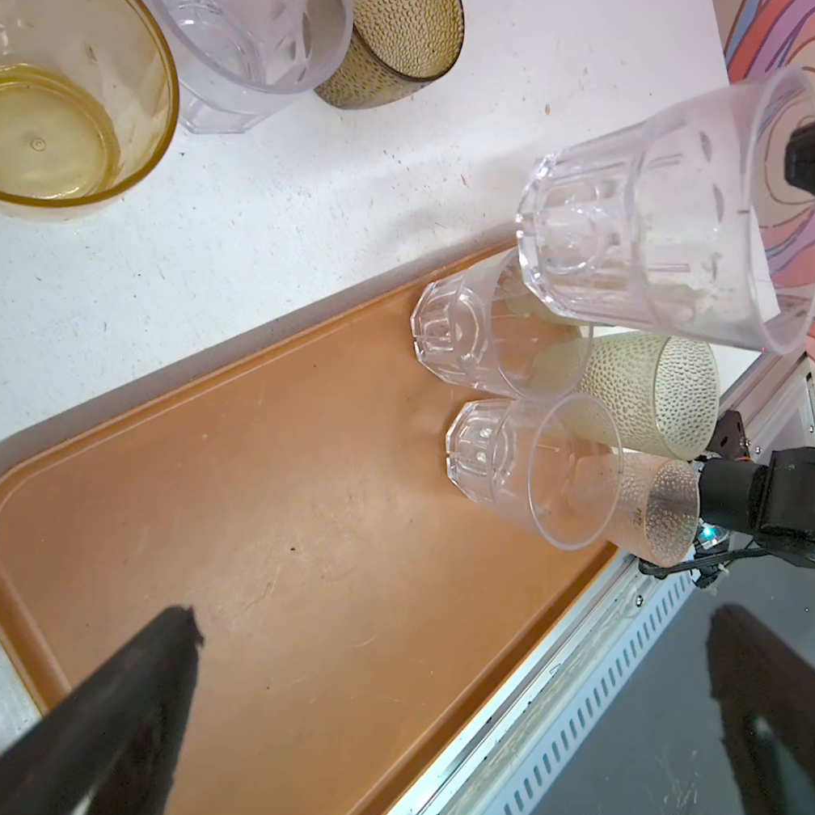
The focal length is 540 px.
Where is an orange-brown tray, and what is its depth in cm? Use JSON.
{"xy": [262, 500], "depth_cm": 29.4}
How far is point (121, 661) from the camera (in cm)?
8.0
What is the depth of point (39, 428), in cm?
24.0
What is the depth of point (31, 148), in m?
0.24
